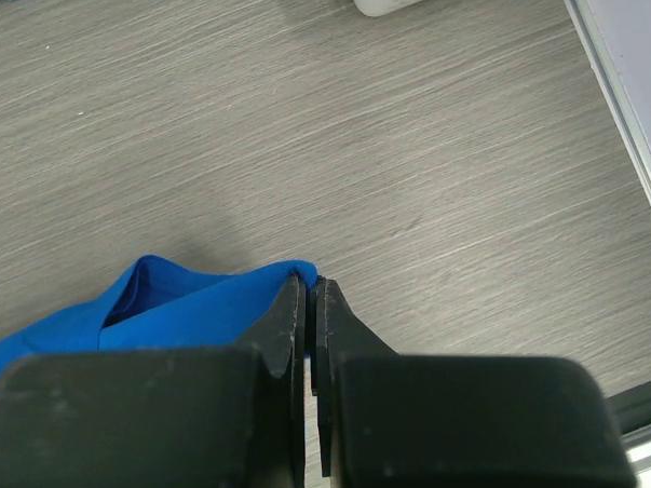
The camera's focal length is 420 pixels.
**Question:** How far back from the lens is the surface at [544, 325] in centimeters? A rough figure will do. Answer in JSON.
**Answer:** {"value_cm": 34}

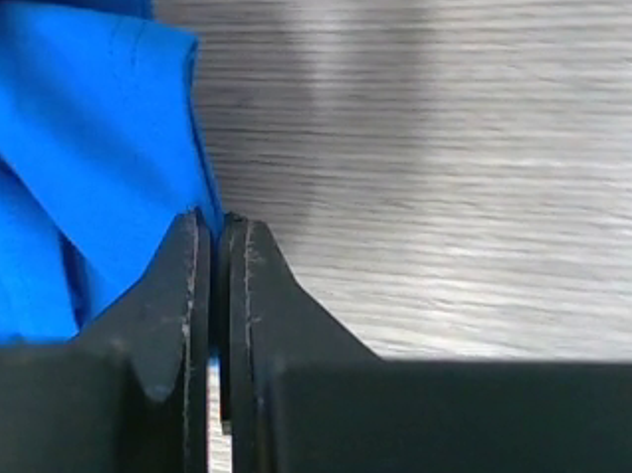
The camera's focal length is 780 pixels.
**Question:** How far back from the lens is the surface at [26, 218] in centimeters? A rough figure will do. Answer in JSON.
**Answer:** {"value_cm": 18}

